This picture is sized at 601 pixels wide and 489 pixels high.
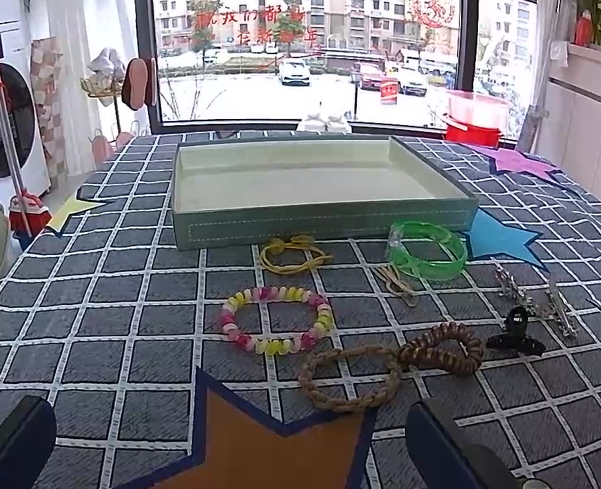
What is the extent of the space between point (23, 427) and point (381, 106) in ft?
7.840

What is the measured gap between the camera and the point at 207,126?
2.199 m

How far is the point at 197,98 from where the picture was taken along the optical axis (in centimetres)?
217.3

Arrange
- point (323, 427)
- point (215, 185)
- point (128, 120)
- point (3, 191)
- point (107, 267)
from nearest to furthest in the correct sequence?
point (323, 427) → point (107, 267) → point (215, 185) → point (3, 191) → point (128, 120)

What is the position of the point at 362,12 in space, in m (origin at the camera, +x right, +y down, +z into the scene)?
(0.377, -1.235, 1.979)

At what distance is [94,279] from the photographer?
298 mm

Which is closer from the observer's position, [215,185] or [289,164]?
[215,185]

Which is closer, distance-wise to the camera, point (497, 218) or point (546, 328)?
point (546, 328)

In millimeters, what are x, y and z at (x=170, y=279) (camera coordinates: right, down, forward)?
(-98, 26, 304)

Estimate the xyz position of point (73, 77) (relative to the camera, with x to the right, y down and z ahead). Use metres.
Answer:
(-1.075, -0.856, 1.719)

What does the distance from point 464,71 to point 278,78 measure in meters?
1.055

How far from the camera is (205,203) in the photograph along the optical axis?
1.362ft

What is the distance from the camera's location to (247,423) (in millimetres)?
199

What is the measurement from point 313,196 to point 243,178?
0.093m

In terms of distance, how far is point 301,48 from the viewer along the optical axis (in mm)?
2074

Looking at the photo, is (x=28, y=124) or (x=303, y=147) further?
(x=28, y=124)

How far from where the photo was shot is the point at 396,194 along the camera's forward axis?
0.465 metres

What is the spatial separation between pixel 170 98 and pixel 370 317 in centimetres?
219.9

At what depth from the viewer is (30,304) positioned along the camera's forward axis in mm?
266

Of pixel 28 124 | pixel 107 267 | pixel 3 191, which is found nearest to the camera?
pixel 107 267

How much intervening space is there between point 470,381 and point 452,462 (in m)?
0.171

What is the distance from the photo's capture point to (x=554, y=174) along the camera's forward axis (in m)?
0.630

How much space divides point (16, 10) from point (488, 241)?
6.463 ft
